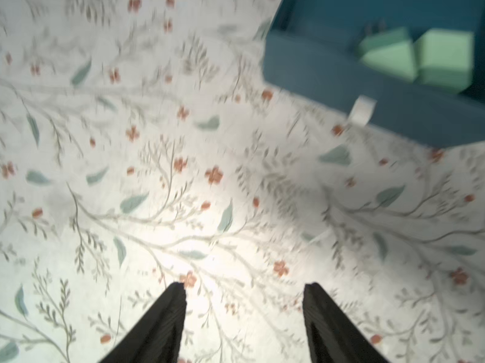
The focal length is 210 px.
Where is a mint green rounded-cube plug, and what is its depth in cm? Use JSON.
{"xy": [444, 48], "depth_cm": 18.0}
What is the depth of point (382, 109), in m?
0.18
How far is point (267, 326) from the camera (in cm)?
19.1
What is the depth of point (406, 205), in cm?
19.7
